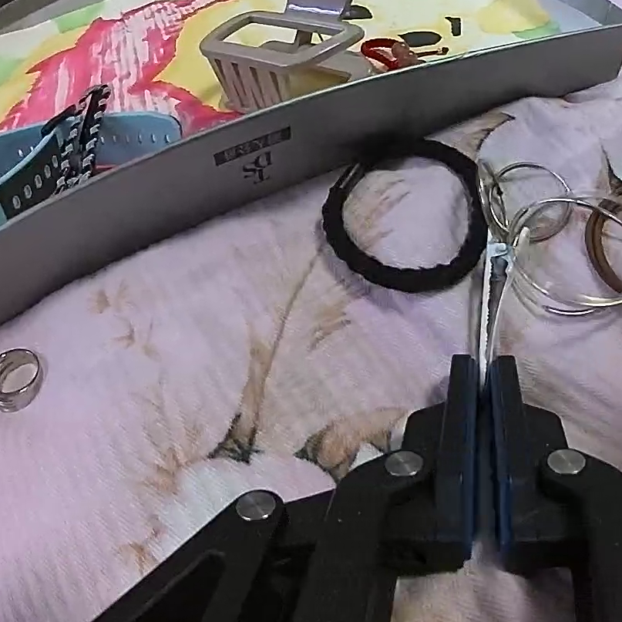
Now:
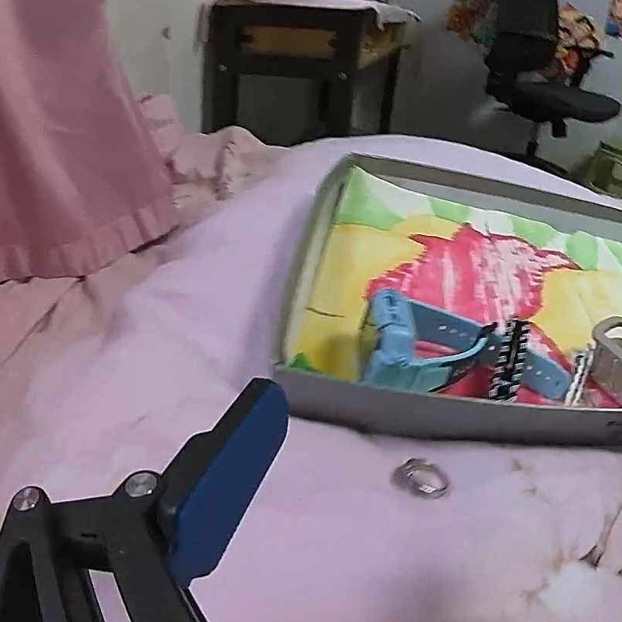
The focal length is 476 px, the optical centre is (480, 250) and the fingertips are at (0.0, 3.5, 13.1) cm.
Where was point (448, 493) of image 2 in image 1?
[38, 389]
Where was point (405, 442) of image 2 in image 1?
out of view
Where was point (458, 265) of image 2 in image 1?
[74, 67]
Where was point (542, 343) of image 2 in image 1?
[167, 99]
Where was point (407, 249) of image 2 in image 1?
[21, 87]
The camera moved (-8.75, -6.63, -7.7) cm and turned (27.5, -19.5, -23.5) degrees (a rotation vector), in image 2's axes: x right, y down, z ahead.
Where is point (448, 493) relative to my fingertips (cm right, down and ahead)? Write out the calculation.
Match in image 1: (38, 389)
Lens distortion: too large to triangulate
Depth ≈ 17.3 cm
Right of the camera ≈ -1.3 cm
Down from the camera ≈ 9.8 cm
Offset = (right, down, depth) − fingertips = (-1.3, 9.8, 17.3) − (0.0, 3.5, 13.1) = (-1.3, 6.3, 4.2) cm
Is that point where the fingertips would close? no
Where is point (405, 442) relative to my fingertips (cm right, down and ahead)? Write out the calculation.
Match in image 1: out of view, so can't triangulate
Depth ≈ 19.8 cm
Right of the camera ≈ -3.4 cm
Down from the camera ≈ 8.5 cm
Offset = (right, down, depth) − fingertips = (-3.4, 8.5, 19.8) − (0.0, 3.5, 13.1) = (-3.4, 5.0, 6.7) cm
Is that point where the fingertips would close? no
